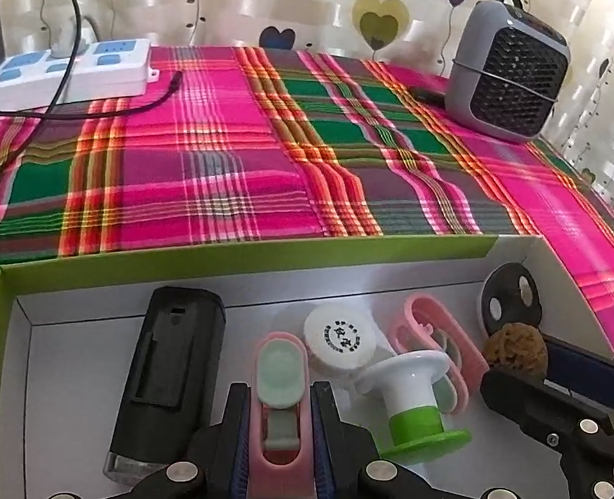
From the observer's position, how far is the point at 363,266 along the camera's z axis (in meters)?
0.15

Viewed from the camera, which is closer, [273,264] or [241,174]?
[273,264]

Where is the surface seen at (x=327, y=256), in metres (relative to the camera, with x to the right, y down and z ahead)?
(0.007, 0.003, 0.143)

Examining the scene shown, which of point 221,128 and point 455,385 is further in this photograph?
point 221,128

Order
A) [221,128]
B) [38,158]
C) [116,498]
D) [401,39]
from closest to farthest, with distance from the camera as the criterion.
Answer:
[116,498] → [38,158] → [221,128] → [401,39]

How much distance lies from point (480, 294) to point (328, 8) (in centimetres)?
39.4

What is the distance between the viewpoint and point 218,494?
66mm

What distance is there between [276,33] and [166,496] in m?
0.43

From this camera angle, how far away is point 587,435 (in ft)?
0.28

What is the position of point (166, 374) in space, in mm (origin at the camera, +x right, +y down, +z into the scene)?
(-40, 35, 104)

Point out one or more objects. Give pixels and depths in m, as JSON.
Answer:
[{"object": "white power strip", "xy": [105, 77], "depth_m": 0.241}, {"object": "white round cap", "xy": [340, 339], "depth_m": 0.129}, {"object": "pink clip case", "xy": [279, 404], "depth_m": 0.103}, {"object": "bench", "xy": [214, 166], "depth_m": 0.210}, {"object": "grey heater", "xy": [506, 68], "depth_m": 0.294}]

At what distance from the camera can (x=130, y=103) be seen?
9.90 inches

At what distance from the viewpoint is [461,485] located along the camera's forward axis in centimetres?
11.9

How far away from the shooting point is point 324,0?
1.291 feet

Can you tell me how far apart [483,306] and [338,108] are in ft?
0.67

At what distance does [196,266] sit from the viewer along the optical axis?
0.13 m

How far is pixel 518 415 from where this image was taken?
11.8cm

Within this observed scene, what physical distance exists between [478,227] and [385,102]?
0.16 metres
